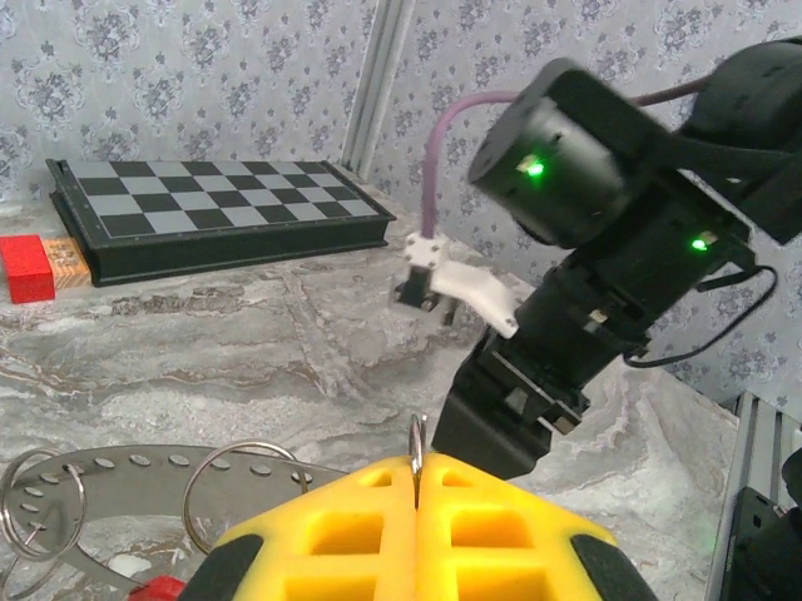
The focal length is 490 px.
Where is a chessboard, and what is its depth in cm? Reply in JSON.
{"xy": [145, 219], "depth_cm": 48.3}
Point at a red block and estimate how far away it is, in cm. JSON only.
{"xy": [29, 272], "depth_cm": 39.6}
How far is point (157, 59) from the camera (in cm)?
57.5
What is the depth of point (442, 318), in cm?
28.8
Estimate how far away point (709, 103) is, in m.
0.225
